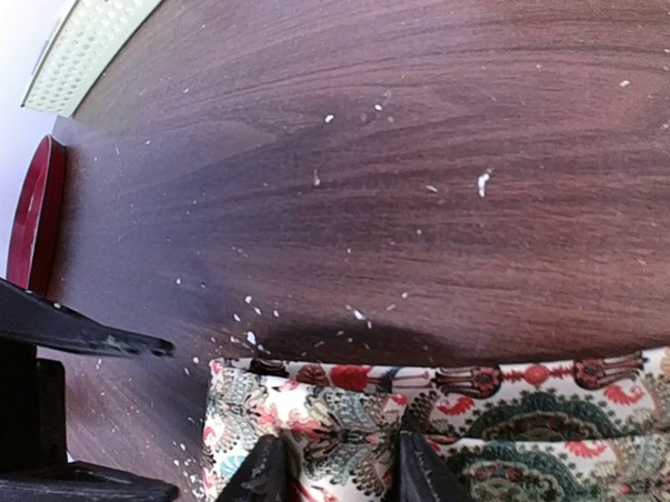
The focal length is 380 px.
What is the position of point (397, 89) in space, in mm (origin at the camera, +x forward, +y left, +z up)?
(125, -22, 57)

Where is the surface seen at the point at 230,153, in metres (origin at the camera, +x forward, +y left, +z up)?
(0.173, 0.050, 0.047)

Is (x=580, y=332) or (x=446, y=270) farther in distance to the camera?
(x=446, y=270)

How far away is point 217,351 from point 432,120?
0.126m

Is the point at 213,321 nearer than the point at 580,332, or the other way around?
the point at 580,332

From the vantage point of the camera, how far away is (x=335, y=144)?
0.448ft

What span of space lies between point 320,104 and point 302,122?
1.0cm

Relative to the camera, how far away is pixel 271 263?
0.144 meters

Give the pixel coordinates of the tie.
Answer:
(452, 413)

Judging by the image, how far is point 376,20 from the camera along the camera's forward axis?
13.6 centimetres

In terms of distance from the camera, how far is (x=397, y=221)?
4.59 inches

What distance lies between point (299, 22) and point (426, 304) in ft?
0.485

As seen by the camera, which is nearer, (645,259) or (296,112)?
(645,259)

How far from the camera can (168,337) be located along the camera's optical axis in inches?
7.06

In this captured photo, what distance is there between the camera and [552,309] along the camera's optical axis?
8.6 centimetres

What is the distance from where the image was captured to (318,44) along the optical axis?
0.152 metres

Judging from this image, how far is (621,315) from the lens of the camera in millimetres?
75

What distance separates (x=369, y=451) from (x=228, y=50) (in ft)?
0.704
